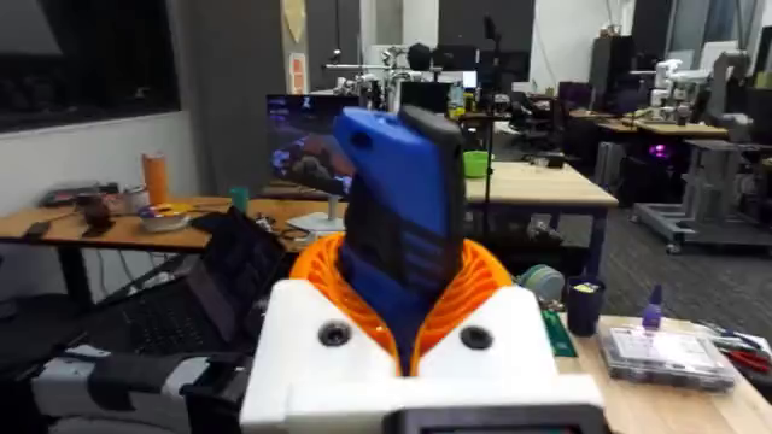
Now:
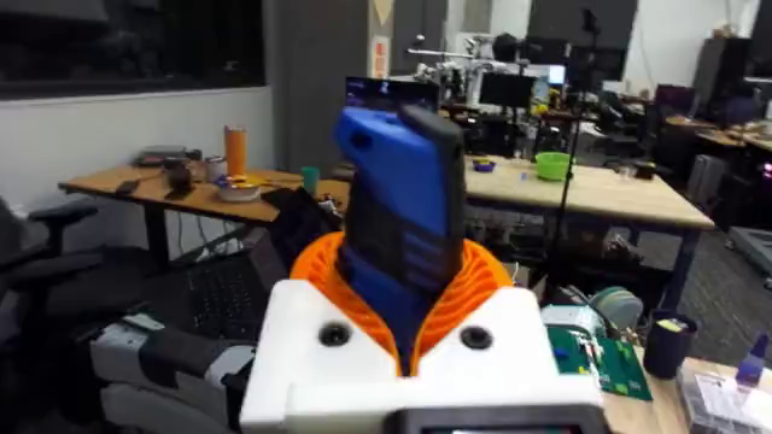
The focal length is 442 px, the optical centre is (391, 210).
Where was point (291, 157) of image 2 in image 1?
[216, 180]
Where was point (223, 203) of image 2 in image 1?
[149, 234]
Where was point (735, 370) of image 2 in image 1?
[640, 319]
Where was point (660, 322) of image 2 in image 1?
[575, 287]
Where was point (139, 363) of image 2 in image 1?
[88, 391]
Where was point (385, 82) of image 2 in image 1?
[306, 97]
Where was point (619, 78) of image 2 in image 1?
[526, 79]
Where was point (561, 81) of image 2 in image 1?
[474, 85]
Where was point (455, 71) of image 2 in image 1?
[374, 82]
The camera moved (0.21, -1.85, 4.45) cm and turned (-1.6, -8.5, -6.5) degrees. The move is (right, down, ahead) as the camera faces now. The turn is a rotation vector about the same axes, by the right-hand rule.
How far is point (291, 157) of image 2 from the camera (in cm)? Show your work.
Match in image 1: (216, 180)
Lens distortion: small
Without the rotation = (216, 180) rotated by (1.6, 8.5, 6.5) degrees = (293, 154)
Shift in y = 154 - 157 = -3 px, too small to triangulate
Estimated depth: about 368.3 cm
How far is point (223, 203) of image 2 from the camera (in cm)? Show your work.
Match in image 1: (149, 234)
Lens distortion: small
Without the rotation = (149, 234) rotated by (1.6, 8.5, 6.5) degrees = (228, 198)
Shift in x = 228 - 223 = 5 px, too small to triangulate
Estimated depth: about 182.2 cm
